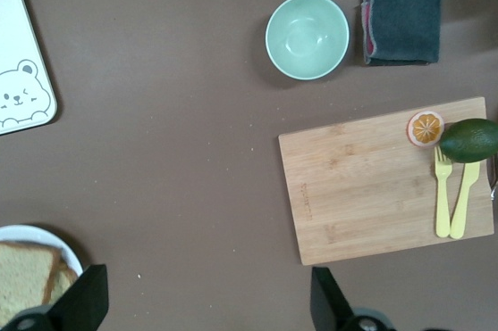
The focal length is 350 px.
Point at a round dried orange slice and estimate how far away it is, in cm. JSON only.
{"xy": [425, 129], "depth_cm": 54.6}
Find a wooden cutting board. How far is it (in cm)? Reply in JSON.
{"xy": [361, 184], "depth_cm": 57.4}
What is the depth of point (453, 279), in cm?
61.0
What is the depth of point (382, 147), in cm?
56.0
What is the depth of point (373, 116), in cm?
56.4
